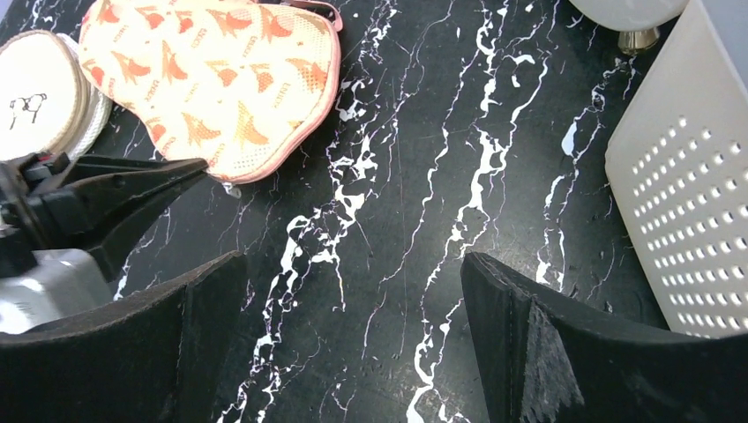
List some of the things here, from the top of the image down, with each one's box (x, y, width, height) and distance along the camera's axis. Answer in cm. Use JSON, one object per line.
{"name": "white perforated plastic basket", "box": [606, 0, 142, 338], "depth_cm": 16.5}
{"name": "white round object", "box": [0, 31, 112, 129], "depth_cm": 41.6}

